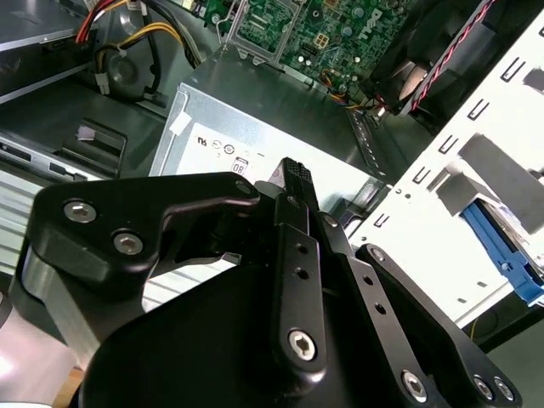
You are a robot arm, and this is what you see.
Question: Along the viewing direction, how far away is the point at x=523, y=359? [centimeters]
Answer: 160.4 cm.

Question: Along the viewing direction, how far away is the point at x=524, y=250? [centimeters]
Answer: 28.7 cm.

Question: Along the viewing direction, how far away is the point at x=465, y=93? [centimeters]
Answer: 17.3 cm.

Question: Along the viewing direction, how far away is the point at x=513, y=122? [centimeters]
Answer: 33.6 cm.

